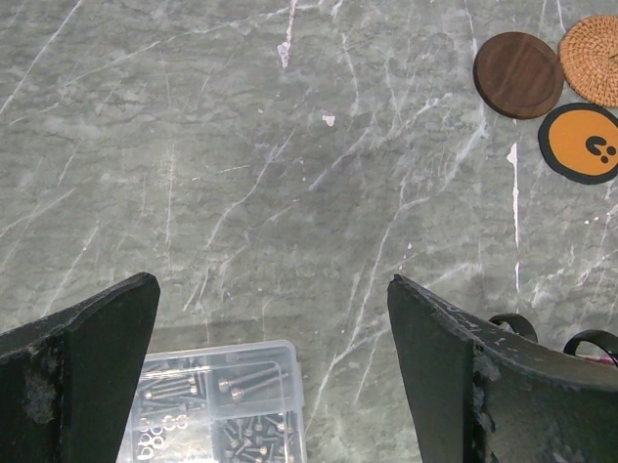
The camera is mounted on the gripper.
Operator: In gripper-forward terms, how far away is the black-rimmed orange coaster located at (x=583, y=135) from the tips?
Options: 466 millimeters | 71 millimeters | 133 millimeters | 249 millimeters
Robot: 249 millimeters
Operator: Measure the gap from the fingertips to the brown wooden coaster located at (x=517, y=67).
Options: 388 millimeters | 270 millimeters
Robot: 388 millimeters
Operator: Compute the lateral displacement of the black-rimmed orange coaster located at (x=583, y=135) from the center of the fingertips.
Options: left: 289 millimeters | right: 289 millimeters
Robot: right: 289 millimeters
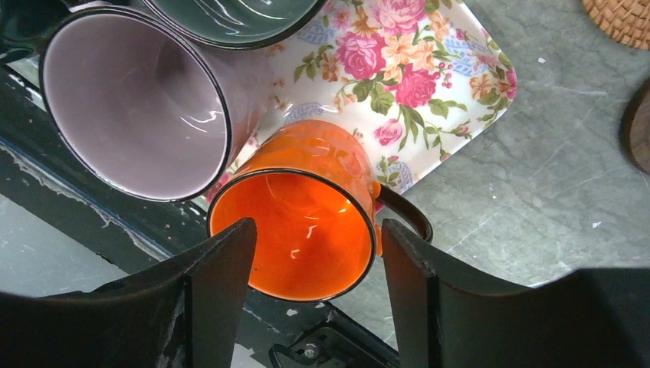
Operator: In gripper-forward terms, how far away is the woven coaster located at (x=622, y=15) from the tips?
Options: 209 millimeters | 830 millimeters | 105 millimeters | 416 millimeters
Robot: 105 millimeters
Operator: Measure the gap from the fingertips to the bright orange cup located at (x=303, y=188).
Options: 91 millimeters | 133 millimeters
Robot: 91 millimeters
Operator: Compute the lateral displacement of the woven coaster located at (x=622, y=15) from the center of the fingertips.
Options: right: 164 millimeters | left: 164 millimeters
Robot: right: 164 millimeters
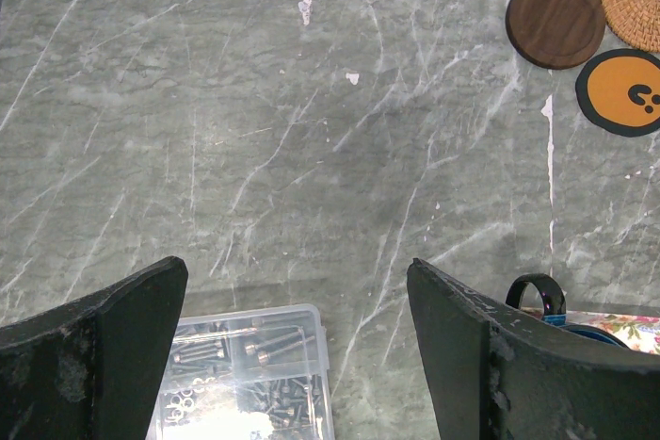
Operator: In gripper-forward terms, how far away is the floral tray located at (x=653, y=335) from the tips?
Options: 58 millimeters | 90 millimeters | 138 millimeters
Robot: 58 millimeters
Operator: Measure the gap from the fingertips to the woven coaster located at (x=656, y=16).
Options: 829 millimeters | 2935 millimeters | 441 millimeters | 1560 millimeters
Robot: 441 millimeters
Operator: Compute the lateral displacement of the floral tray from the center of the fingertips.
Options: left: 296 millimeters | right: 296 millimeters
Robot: right: 296 millimeters
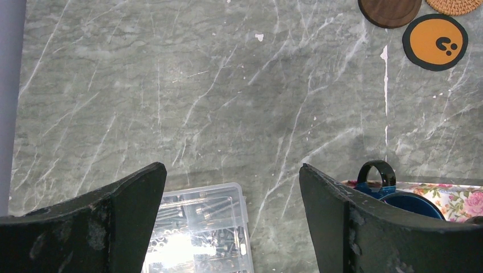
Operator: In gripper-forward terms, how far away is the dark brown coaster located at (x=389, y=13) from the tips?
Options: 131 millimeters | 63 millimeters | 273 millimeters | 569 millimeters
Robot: 273 millimeters
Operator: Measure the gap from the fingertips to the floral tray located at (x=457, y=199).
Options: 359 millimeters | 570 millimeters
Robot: 359 millimeters
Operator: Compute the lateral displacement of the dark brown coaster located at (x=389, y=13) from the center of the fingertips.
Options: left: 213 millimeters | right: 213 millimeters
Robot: right: 213 millimeters
